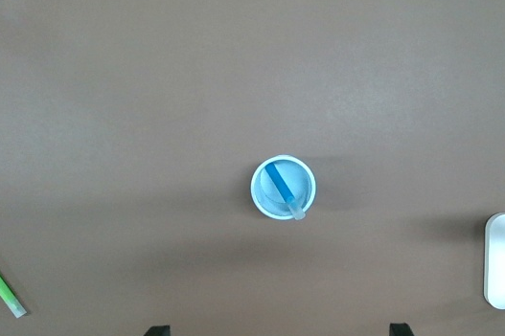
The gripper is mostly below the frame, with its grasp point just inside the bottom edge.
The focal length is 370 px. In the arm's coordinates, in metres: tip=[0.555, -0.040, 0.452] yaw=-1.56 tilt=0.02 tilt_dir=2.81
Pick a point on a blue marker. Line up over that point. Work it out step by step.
Blue marker: at (295, 208)
Where the gripper would land: (296, 205)
Gap right in the image: about -0.001 m
Gap up in the image: about -0.003 m
Image right, in the arm's axes = (cos(yaw), sin(yaw)) = (cos(-1.56), sin(-1.56)) = (0.011, -1.000)
Image up, in the arm's axes = (-sin(yaw), cos(yaw)) = (1.000, 0.011)
Move = gap right * image right + gap up * image up = -0.001 * (0.011, -1.000) + (-0.003) * (1.000, 0.011) = (-0.003, 0.001) m
Target = tip + move = (0.555, -0.040) + (-0.003, 0.001) = (0.552, -0.039) m
Length of the move = sqrt((-0.003)^2 + 0.001^2) = 0.003 m
Lined up already (within 0.02 m)? 0.003 < 0.02, so yes
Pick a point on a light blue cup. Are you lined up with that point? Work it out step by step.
Light blue cup: at (263, 200)
Where the gripper would land: (296, 205)
Gap right in the image: about -0.051 m
Gap up in the image: about 0.002 m
Image right, in the arm's axes = (cos(yaw), sin(yaw)) = (cos(-1.56), sin(-1.56)) = (0.011, -1.000)
Image up, in the arm's axes = (-sin(yaw), cos(yaw)) = (1.000, 0.011)
Move = gap right * image right + gap up * image up = -0.051 * (0.011, -1.000) + 0.002 * (1.000, 0.011) = (0.001, 0.051) m
Target = tip + move = (0.555, -0.040) + (0.001, 0.051) = (0.556, 0.011) m
Length of the move = sqrt(0.001^2 + 0.051^2) = 0.051 m
Lined up (within 0.02 m)? 0.051 >= 0.02, so no
